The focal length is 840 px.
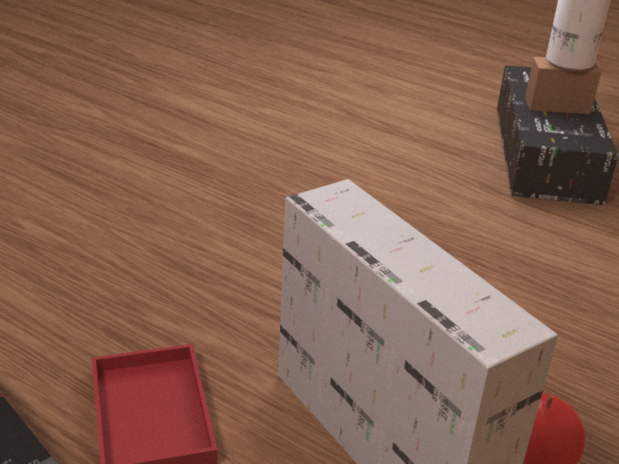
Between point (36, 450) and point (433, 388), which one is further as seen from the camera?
point (36, 450)

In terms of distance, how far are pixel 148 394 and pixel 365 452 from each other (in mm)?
174

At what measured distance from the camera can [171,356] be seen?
67.1cm

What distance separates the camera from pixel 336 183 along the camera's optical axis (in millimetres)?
598

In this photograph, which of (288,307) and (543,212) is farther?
(543,212)

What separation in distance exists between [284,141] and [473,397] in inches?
23.43

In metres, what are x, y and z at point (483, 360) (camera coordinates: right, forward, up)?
(0.093, 0.448, -0.068)

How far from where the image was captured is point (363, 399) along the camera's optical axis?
1.853ft

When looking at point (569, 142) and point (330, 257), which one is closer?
point (330, 257)

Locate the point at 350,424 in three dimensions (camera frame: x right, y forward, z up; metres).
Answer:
(0.029, 0.589, -0.135)

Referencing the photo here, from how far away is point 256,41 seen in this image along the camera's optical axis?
1.280 m

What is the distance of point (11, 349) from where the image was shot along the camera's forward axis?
26.76 inches

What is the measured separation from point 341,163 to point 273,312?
0.933 feet

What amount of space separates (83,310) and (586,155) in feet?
1.750

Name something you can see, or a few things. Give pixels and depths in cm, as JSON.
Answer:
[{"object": "box", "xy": [402, 339], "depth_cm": 50.5}]

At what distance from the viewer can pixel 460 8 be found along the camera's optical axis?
145.8cm

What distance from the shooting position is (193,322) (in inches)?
28.31

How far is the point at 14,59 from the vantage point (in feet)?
3.852
